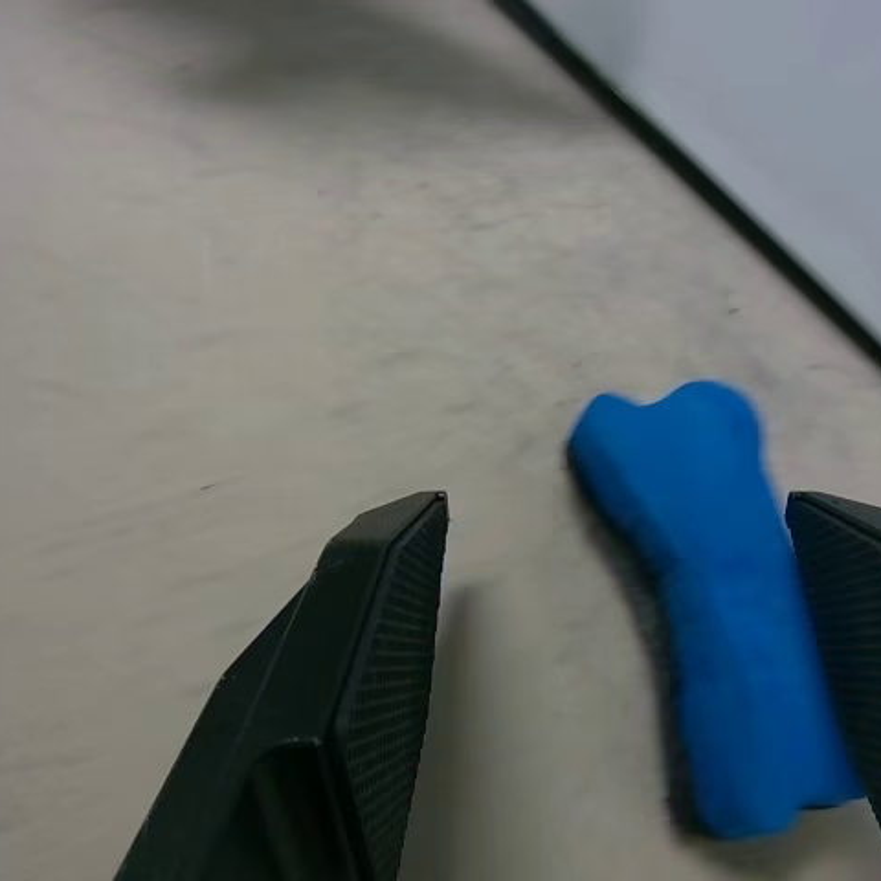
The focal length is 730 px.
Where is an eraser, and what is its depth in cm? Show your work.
Pixel: (716, 597)
Edge pixels: (651, 404), (796, 814)
Size in the image = sqrt((796 - 651)^2 + (814 - 404)^2) = 435 px
Actual size ≈ 6.9 cm
Distance = focal length * actual size / size in the image = 730 * 6.9 / 435 = 11.6 cm
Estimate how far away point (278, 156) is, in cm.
16.5
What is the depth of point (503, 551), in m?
0.12
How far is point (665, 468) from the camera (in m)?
0.12
